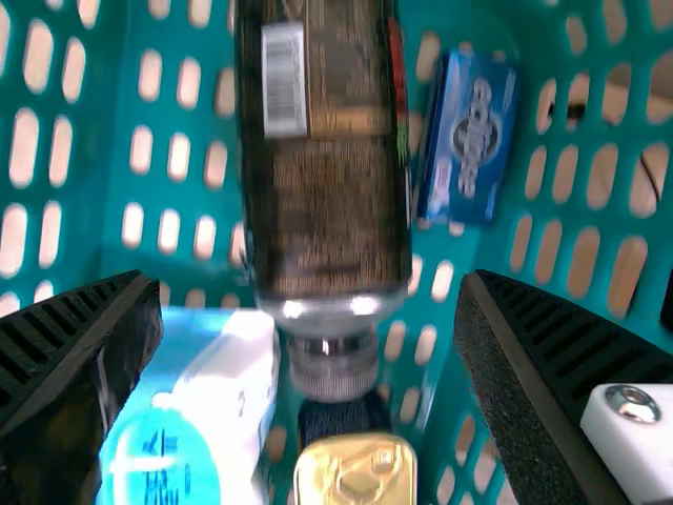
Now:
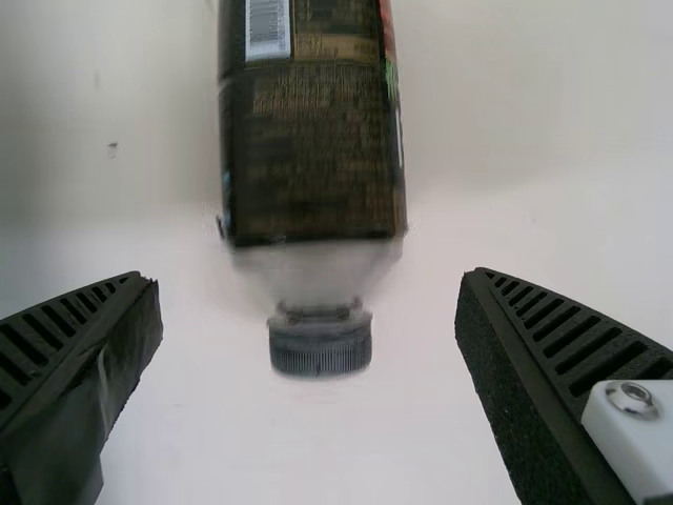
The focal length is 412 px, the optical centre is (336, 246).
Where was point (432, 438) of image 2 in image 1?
out of view
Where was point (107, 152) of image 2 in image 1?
out of view
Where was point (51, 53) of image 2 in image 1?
out of view
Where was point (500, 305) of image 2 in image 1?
on the gripper
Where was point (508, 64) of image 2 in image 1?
out of view
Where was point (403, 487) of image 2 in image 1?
out of view
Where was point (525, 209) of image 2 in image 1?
out of view
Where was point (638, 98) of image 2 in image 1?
out of view
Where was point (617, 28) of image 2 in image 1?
out of view
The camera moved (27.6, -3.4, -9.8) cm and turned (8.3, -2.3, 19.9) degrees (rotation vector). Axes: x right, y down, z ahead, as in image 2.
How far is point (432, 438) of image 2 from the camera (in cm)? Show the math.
In image 1: out of view, so can't triangulate
Depth: about 20.4 cm
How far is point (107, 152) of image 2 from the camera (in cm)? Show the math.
In image 1: out of view, so can't triangulate
Depth: about 18.5 cm
